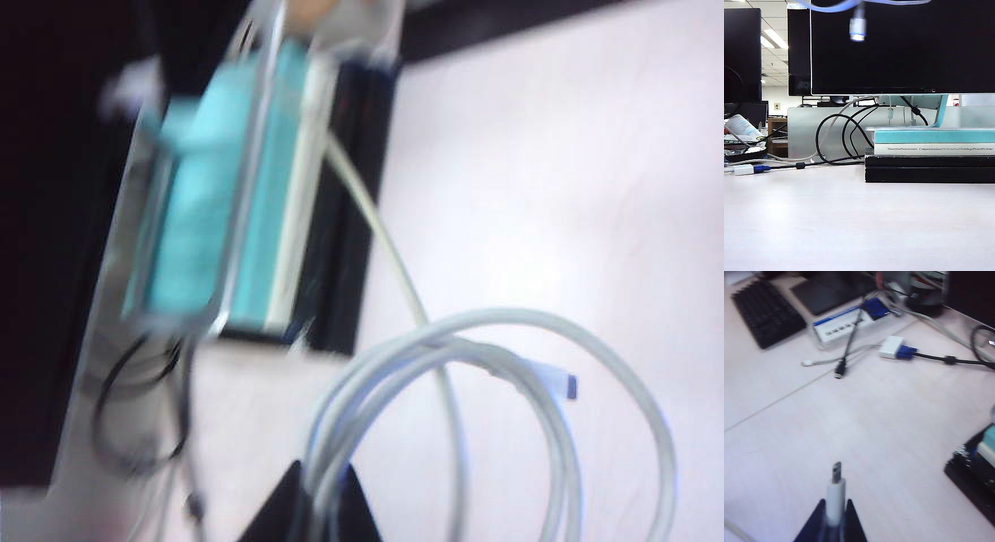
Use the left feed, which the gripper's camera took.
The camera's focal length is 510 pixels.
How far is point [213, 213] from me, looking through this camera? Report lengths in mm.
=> About 455 mm.
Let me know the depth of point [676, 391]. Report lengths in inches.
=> About 11.7 in.
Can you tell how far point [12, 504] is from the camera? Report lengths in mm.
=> About 480 mm.
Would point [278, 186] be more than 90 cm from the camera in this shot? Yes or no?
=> No.
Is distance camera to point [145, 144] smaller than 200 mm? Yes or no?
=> No.
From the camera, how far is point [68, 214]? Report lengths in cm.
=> About 35.8 cm.
